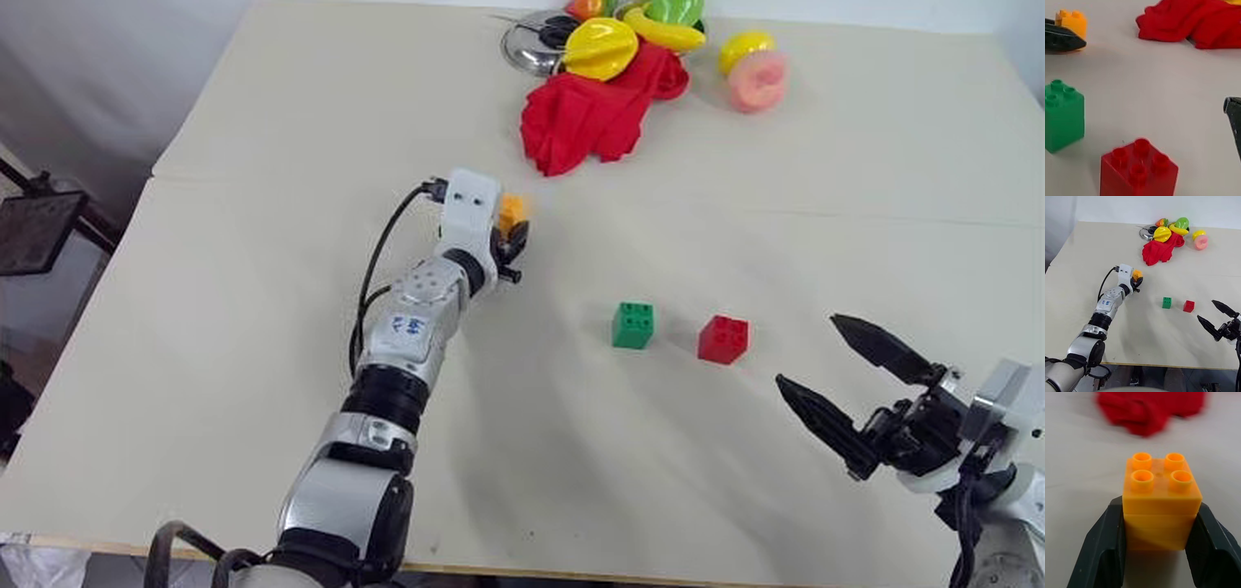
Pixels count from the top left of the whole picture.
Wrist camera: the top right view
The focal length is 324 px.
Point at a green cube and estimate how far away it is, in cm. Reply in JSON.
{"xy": [1056, 114], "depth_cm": 22.5}
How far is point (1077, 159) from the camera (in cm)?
23.3
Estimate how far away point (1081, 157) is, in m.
0.23
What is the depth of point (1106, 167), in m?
0.18
